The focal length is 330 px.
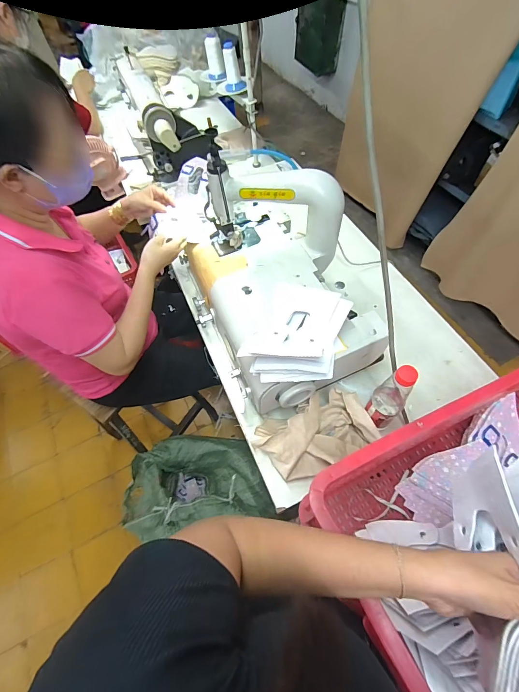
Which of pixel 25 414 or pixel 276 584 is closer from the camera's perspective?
pixel 276 584

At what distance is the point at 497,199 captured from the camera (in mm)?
1241

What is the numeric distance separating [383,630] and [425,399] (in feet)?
1.443

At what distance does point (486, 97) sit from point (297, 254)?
1.105 metres

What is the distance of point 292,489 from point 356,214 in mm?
1920

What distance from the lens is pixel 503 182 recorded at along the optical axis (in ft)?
3.951

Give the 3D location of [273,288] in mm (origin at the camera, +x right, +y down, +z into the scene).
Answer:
(29, -121, 686)

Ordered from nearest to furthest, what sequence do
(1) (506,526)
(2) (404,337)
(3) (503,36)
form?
(1) (506,526) → (2) (404,337) → (3) (503,36)

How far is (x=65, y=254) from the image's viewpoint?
1.927 ft

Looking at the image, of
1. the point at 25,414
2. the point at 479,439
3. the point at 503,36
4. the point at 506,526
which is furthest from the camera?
the point at 25,414

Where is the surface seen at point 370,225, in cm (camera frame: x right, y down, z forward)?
(70.4, -76.2, 208.7)

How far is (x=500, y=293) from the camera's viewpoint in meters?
1.434

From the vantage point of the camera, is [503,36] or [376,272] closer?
[376,272]

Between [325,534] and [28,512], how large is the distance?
150.2 cm

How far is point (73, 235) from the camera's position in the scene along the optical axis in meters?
0.665

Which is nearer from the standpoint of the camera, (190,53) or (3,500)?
(3,500)

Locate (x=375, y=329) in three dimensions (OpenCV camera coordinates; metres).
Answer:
(0.217, -0.031, 0.613)

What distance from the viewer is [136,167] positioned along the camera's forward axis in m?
1.204

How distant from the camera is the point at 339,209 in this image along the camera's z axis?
0.643m

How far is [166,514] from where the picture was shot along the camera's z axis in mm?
863

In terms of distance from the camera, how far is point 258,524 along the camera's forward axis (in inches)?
13.30

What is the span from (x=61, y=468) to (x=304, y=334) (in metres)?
1.384

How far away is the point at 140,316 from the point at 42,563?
3.731 ft
